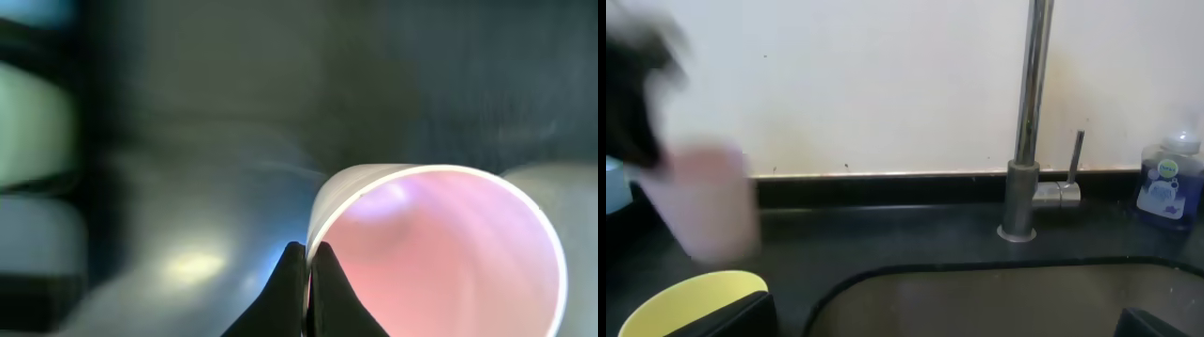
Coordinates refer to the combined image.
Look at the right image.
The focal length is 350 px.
Measured along the approach axis, the fingertips are short of the pink cup seen at (713, 203) by 19.9 centimeters.
Only counting the approach direction, the faucet seen at (1033, 117) is forward of the fingertip plane by 31.5 centimeters.
The forward distance from the fingertips along the tool axis to the yellow cup seen at (691, 309) is 10.3 centimeters.
Compared with the jaws, the faucet seen at (1033, 117) is off to the right.
With respect to the fingers, the pink cup seen at (713, 203) is located on the left.
